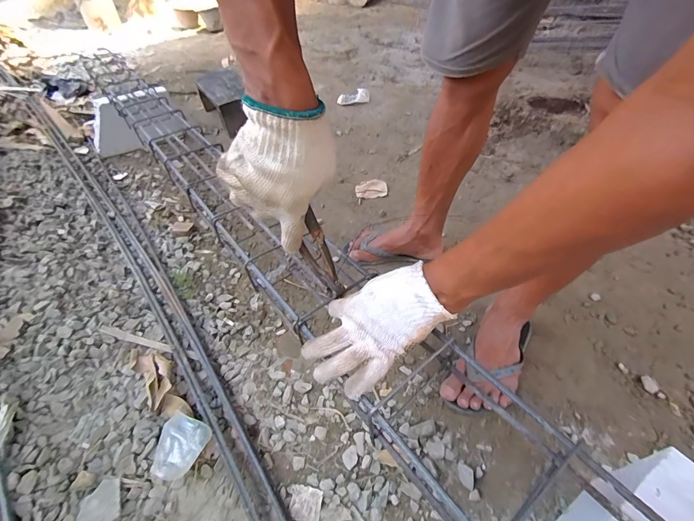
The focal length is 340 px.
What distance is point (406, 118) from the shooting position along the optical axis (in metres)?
1.421

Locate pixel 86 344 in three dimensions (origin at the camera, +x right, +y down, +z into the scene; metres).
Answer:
(-0.485, 0.156, 0.644)

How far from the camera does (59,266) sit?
0.754 m

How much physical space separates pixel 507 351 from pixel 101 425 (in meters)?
0.709

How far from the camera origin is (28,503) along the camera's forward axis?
49.4 cm

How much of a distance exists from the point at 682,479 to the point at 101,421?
0.783m

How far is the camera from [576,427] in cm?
58.1

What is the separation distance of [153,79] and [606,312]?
8.107ft

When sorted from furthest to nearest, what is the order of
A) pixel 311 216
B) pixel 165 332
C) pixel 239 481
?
pixel 165 332
pixel 239 481
pixel 311 216

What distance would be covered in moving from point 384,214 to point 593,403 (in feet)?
2.128

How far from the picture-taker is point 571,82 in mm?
1573

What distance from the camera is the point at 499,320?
632 millimetres

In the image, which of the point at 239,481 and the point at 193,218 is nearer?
the point at 239,481

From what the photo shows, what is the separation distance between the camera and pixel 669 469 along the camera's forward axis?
0.349 m

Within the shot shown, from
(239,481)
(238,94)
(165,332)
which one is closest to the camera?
(239,481)

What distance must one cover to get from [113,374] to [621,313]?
101.5cm

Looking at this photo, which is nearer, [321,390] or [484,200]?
[321,390]

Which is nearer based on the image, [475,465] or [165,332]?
[475,465]

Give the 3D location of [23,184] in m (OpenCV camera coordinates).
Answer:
(-0.920, -0.218, 0.984)

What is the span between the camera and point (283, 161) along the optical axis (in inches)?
13.25

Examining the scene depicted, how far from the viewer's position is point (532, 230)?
9.97 inches

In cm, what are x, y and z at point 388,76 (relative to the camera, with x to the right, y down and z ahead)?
(22.1, -98.2, 183.4)

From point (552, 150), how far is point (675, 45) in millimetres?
920
